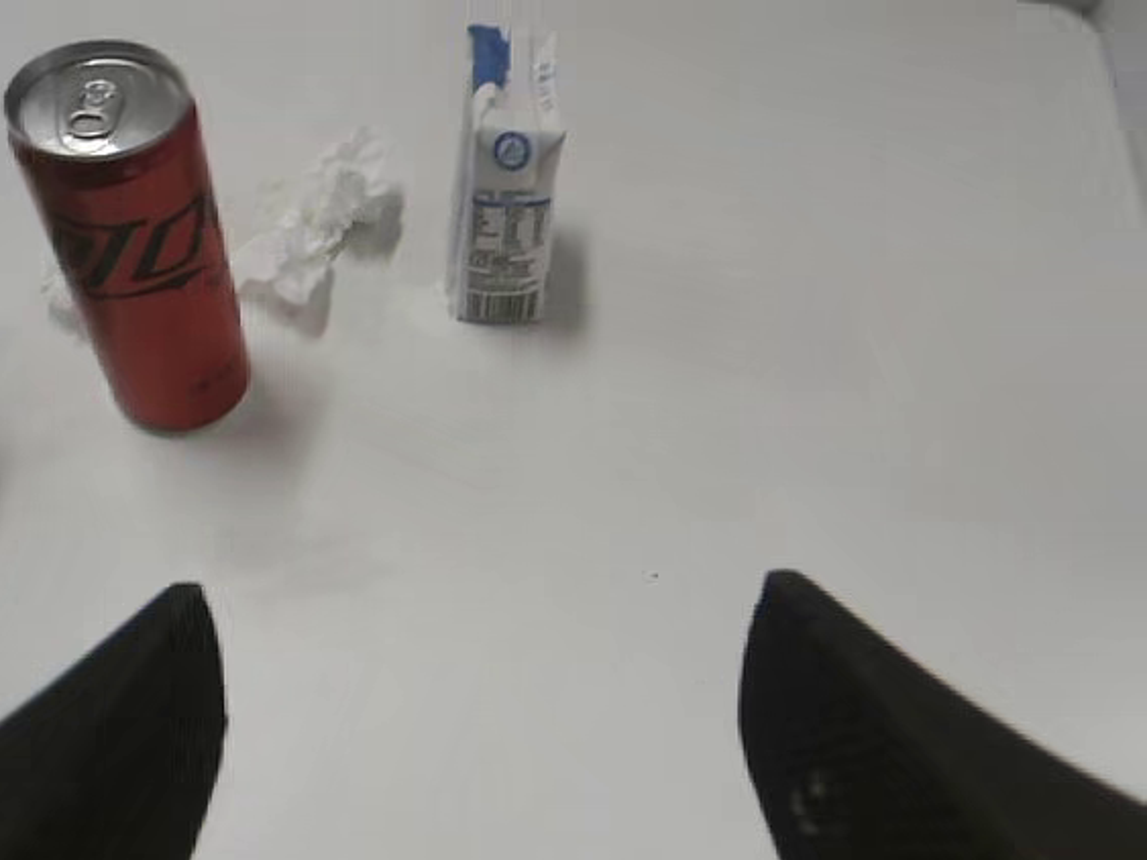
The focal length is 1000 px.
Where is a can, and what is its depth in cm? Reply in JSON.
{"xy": [102, 123], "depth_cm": 29.2}
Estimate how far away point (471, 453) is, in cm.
40.2
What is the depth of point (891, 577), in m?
0.384
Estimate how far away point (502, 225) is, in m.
0.392
